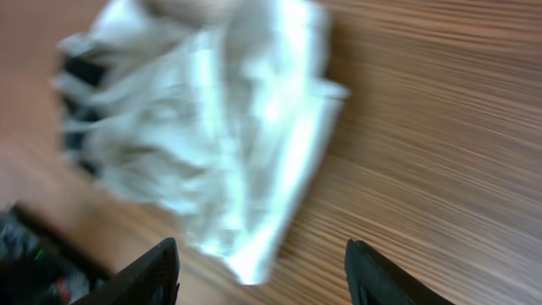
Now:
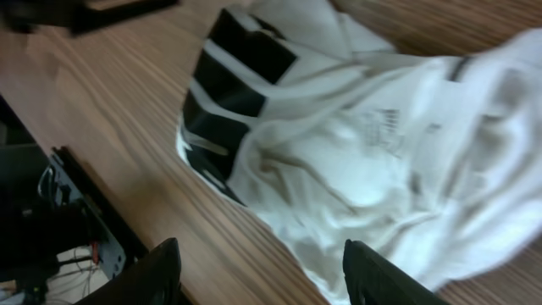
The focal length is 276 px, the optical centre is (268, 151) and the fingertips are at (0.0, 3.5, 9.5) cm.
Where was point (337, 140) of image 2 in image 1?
[160, 120]
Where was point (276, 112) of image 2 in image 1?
[116, 111]
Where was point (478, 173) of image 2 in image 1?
[245, 114]
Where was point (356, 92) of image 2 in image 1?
[156, 78]
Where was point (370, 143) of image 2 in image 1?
[186, 115]
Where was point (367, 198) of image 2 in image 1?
[199, 159]
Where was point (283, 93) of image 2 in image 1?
[112, 95]
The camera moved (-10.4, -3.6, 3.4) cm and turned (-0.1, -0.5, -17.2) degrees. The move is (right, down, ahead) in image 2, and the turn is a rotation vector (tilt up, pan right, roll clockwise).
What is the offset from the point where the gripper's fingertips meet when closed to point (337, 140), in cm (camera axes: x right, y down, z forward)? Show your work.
In image 1: (160, 120)
Lens distortion: small
Without the rotation = (160, 120) rotated by (0.1, 0.5, 17.2) degrees = (177, 90)
Disparity in x = 177 - 337 = -160 px
Pixels from centre = 177 - 268 = -91 px
Depth = (focal length * move right - pixels from centre * move ahead) / disparity = (276 * (-10.4) - (-91) * 3.4) / (-160) = (-2870.4 - (-309.4)) / (-160) = -2561 / (-160) = 16.0 cm
Right of the camera = (x - centre x) * depth / focal length = (337 - 268) * 16.0 / 276 = 4.0 cm
Down from the camera = (y - centre y) * depth / focal length = (140 - 151) * 16.0 / 276 = -0.6 cm
From the fingertips = (right, down, depth) - fingertips = (4.0, -0.6, 16.0) - (0.0, 3.5, 9.5) = (4.0, -4.1, 6.5) cm
If I closed now, would that point be between the fingertips? no
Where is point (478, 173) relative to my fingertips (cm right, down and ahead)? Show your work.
In image 1: (245, 114)
Lens distortion: small
Without the rotation = (245, 114) rotated by (0.1, 0.5, 17.2) degrees = (259, 109)
Disparity in x = 259 - 478 = -219 px
Pixels from centre = 259 - 268 = -9 px
Depth = (focal length * move right - pixels from centre * move ahead) / disparity = (276 * (-10.4) - (-9) * 3.4) / (-219) = (-2870.4 - (-30.6)) / (-219) = -2839.8 / (-219) = 13.0 cm
Right of the camera = (x - centre x) * depth / focal length = (478 - 268) * 13.0 / 276 = 9.9 cm
Down from the camera = (y - centre y) * depth / focal length = (173 - 151) * 13.0 / 276 = 1.0 cm
From the fingertips = (right, down, depth) - fingertips = (9.9, 1.0, 13.0) - (0.0, 3.5, 9.5) = (9.9, -2.5, 3.5) cm
If I closed now, would that point be between the fingertips? no
